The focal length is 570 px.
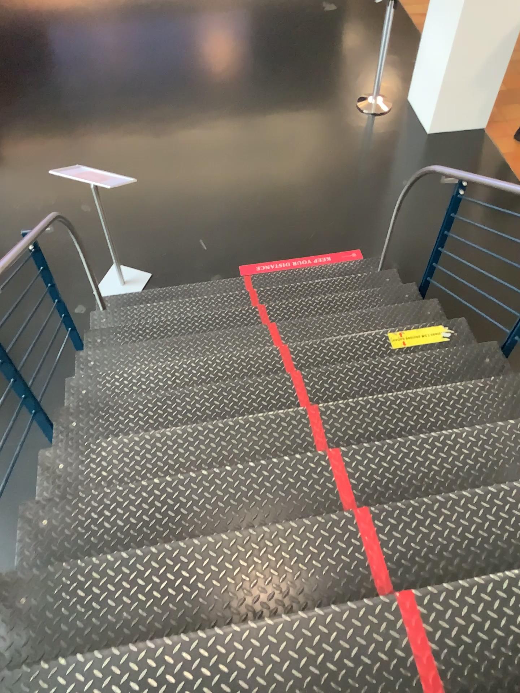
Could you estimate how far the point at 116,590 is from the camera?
1.69 m

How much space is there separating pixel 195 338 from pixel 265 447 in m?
1.16

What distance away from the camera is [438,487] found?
76.4 inches

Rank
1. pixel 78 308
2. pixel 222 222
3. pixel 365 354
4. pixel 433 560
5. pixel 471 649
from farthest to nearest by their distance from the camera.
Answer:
1. pixel 222 222
2. pixel 78 308
3. pixel 365 354
4. pixel 433 560
5. pixel 471 649

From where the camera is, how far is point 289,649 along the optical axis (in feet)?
4.71

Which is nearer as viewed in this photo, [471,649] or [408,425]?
[471,649]

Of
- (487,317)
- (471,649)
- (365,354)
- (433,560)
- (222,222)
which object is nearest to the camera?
(471,649)

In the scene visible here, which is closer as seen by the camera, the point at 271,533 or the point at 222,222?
the point at 271,533

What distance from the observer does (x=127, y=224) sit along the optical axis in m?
4.82

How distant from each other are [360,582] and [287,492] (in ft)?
1.41

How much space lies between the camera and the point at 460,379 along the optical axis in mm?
2641

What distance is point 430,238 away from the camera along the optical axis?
461 cm

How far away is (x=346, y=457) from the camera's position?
217cm

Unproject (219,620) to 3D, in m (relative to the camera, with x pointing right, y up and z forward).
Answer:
(-0.11, -0.78, 1.60)

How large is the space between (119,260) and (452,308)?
260cm

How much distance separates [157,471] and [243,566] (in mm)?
602

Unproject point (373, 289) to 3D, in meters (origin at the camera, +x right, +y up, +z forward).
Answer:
(0.77, 0.33, 3.84)

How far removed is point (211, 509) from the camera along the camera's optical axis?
1.97 m

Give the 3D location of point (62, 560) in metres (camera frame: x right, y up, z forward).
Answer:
(-0.62, -0.69, 1.80)

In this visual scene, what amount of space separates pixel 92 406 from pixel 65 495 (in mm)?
661

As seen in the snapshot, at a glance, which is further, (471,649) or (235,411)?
(235,411)

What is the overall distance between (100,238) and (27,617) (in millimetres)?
3535

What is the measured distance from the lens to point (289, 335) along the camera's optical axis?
3.19 meters
